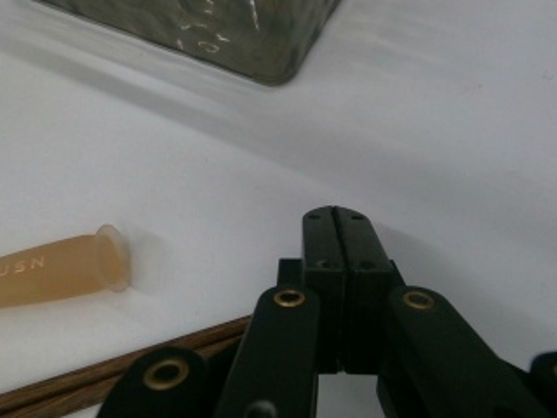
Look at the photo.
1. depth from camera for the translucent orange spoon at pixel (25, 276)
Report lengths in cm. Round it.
The translucent orange spoon at pixel (25, 276) sits about 11 cm away.
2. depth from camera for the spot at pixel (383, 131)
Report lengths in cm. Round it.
The spot at pixel (383, 131) sits about 14 cm away.
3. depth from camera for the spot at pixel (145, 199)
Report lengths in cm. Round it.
The spot at pixel (145, 199) sits about 14 cm away.
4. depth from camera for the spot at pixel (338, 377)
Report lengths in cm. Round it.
The spot at pixel (338, 377) sits about 9 cm away.
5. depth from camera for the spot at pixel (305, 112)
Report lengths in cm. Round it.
The spot at pixel (305, 112) sits about 15 cm away.
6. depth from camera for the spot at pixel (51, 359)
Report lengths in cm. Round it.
The spot at pixel (51, 359) sits about 12 cm away.
